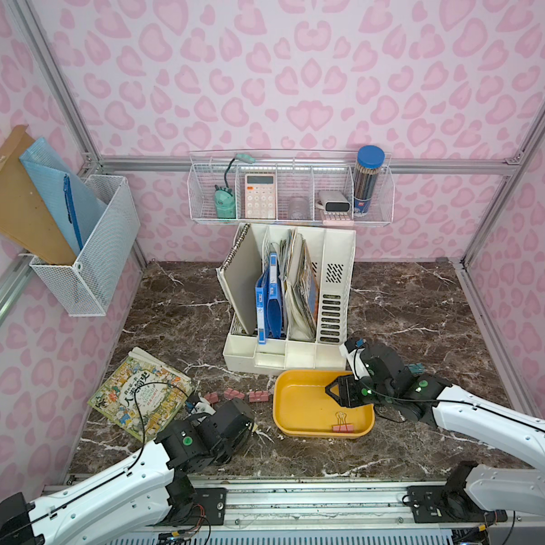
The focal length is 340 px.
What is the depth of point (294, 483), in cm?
80.0
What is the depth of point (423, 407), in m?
0.582
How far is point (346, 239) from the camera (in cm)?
94.9
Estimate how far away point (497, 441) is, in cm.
50.0
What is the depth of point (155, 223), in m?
1.151
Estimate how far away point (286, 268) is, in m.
0.852
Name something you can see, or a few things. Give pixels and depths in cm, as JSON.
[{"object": "grey spiral notebook", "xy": [238, 270], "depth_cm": 83.0}, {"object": "pink white calculator", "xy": [260, 195], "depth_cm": 96.8}, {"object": "white digital clock", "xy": [333, 203], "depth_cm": 88.6}, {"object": "clear glass jar", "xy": [298, 208], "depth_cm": 97.2}, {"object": "green desk lamp", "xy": [225, 200], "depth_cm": 92.4}]
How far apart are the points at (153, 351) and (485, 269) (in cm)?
113.4
